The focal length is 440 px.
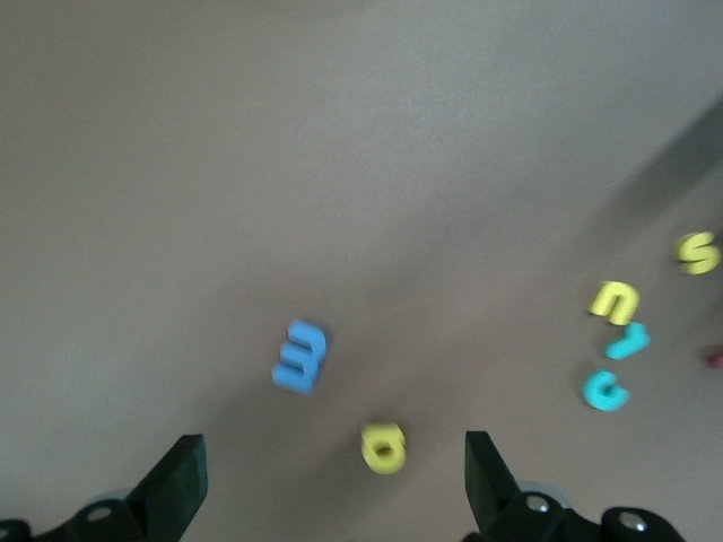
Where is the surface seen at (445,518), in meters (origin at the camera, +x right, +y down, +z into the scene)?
(0.052, 0.157, 0.280)

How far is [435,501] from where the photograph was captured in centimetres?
27.8

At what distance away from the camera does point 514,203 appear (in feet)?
0.865

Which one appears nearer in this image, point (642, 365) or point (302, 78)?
point (302, 78)

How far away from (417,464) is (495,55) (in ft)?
0.829

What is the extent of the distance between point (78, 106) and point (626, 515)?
0.299 m

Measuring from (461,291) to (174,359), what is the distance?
0.176m

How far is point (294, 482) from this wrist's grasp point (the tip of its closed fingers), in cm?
12.9

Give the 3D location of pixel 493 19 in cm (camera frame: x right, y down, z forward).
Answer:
(7.5, -14.9, 25.3)

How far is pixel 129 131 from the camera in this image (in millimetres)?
244

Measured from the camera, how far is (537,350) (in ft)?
0.898

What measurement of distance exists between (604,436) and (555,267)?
118mm

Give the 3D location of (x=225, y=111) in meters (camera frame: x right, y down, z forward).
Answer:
(-0.079, -0.093, 0.247)

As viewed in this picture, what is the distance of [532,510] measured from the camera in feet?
0.332

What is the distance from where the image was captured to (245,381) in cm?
26.1

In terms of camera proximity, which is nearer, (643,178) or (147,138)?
(147,138)

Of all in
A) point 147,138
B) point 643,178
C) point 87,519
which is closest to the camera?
point 87,519

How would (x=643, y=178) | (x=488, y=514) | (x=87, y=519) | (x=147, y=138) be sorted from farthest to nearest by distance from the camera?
(x=643, y=178) → (x=147, y=138) → (x=488, y=514) → (x=87, y=519)

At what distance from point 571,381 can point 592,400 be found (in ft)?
0.055

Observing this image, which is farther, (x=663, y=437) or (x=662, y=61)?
(x=663, y=437)

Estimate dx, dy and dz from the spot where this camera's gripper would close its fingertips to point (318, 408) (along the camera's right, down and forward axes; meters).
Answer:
(-0.018, 0.018, 0.102)

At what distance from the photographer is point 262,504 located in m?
0.269

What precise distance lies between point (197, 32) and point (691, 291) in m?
0.338

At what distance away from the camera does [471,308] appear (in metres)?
0.268

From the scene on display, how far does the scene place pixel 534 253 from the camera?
268 mm

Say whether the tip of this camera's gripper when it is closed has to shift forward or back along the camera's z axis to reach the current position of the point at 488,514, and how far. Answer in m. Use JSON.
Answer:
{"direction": "back", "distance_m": 0.043}

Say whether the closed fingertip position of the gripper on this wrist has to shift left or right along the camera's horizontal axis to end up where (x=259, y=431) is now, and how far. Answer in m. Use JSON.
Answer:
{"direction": "left", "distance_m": 0.054}
